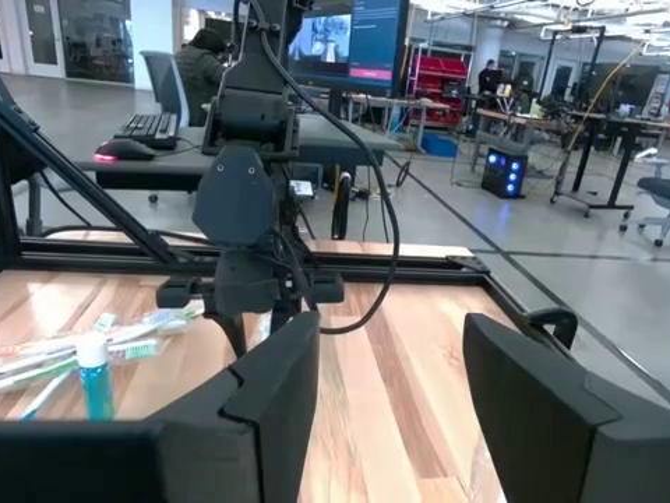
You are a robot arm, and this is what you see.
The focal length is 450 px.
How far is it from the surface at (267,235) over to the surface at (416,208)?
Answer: about 3.92 m
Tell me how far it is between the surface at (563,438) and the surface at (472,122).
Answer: about 6.11 m
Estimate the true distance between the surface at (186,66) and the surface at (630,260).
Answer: about 3.68 m
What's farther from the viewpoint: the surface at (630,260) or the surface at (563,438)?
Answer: the surface at (630,260)
